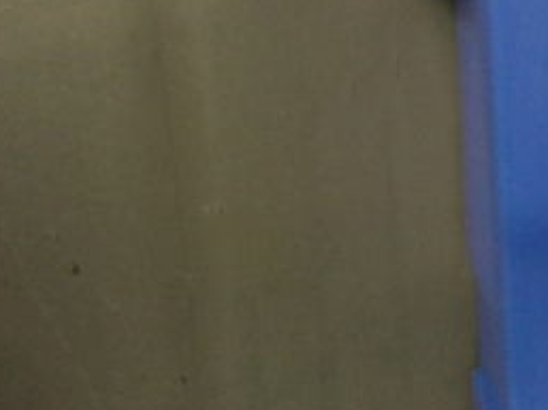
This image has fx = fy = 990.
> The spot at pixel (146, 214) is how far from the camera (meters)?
0.254 m
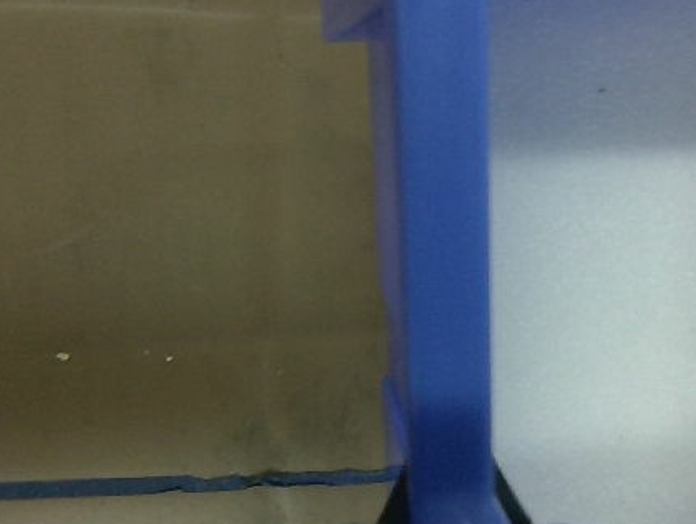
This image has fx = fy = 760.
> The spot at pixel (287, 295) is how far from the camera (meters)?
0.378 m
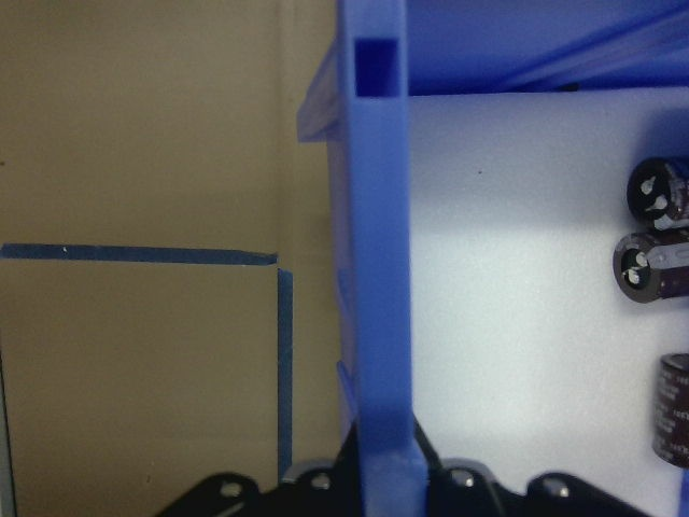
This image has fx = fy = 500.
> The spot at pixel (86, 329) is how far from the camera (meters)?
0.331 m
